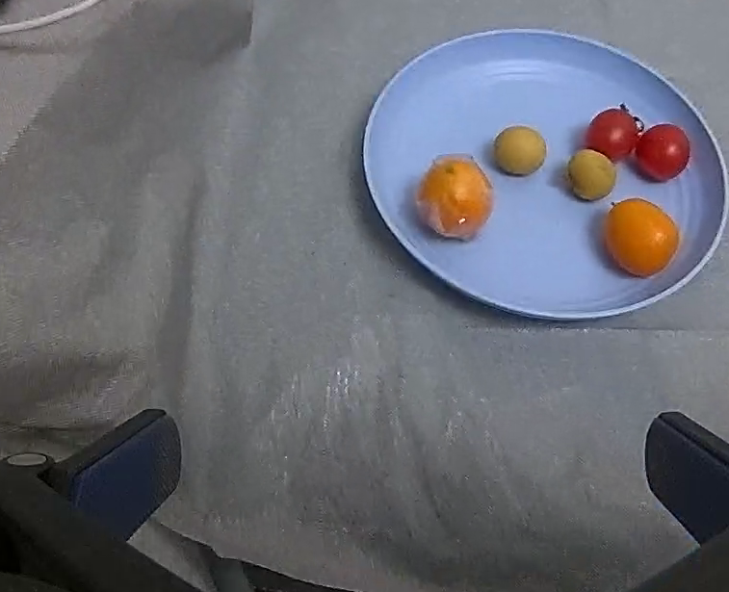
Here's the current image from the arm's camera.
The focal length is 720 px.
What's the straight distance from the kumquat near column 641, row 235 over to the blue plate near column 439, row 266? (in centimetres)
Answer:
9.9 centimeters
Of the spot at pixel column 55, row 417 and the spot at pixel column 433, row 245, which has the smaller depth?
Answer:
The spot at pixel column 55, row 417
Work out whether the kumquat near column 641, row 235 or the spot at pixel column 457, row 131 is the more distant one.
Answer:
The spot at pixel column 457, row 131
Distance of the blue plate near column 439, row 266 from the lens? (in centimetres)
Answer:
34.4 centimeters
What distance separates the spot at pixel column 415, row 503 from the camera? (in centimetres)
Answer:
30.0 centimeters
Tell me how far into the scene the spot at pixel column 19, row 443 sits, measured from the camera. (in centimetres)
Answer:
25.0 centimeters
I'm wondering how far the spot at pixel column 697, row 157 is from the spot at pixel column 55, row 417. (in centimetres)
Answer:
34.2 centimeters
how far is it the spot at pixel column 415, row 503 to the spot at pixel column 457, row 131
(in centimetres)
Answer:
20.1 centimeters
